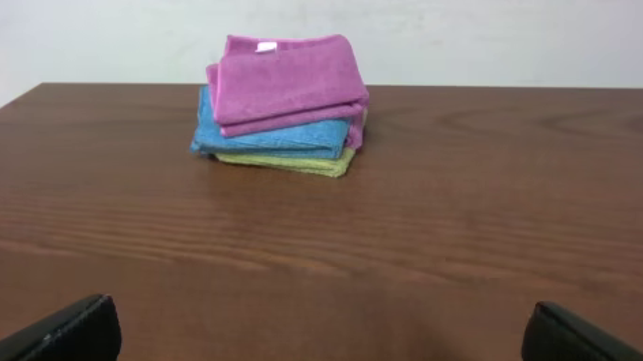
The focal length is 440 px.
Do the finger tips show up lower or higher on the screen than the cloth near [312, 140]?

lower

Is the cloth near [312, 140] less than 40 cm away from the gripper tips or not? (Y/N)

Y

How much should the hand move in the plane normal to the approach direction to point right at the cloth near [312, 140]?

0.5 cm left; 8.8 cm down

